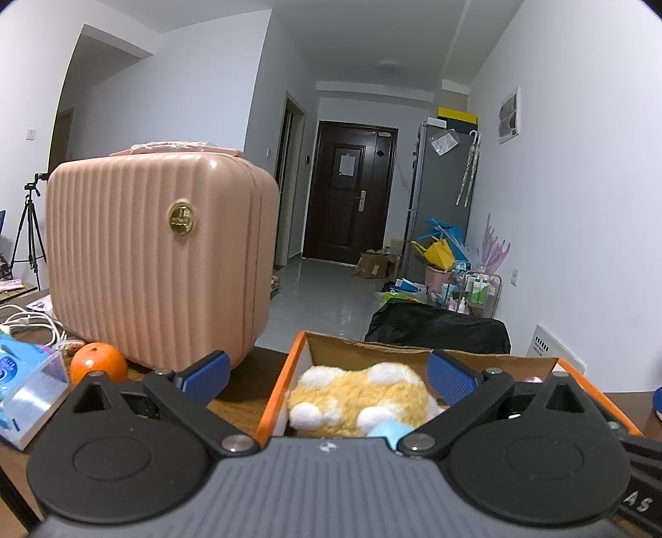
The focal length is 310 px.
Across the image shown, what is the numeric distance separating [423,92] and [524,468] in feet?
15.061

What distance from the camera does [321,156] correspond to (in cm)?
436.4

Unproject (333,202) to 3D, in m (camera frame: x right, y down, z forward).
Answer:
(0.057, -1.101, 4.490)

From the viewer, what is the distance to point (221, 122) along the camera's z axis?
227.9cm

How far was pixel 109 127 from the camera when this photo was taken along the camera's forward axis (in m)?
2.444

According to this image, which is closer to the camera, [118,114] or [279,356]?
[279,356]

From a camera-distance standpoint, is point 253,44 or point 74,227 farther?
point 253,44

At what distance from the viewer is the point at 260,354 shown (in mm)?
387

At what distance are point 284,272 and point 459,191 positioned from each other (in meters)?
2.213

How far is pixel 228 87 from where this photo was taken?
2.197 metres

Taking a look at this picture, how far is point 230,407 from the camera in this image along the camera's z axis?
0.275m

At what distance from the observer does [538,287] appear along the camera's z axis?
1186 millimetres

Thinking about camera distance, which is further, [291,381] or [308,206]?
[308,206]

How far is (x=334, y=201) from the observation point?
4.483m

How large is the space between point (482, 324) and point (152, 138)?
3.045 metres

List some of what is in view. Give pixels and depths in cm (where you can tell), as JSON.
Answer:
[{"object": "blue tissue pack", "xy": [25, 393]}, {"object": "orange-edged cardboard box", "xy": [286, 383], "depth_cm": 22.1}, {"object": "pink ribbed suitcase", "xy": [157, 256], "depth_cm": 24.7}]

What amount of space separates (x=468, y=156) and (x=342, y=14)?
1.748m

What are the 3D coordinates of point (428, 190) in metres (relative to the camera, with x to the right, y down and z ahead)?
(0.872, -0.768, 2.581)
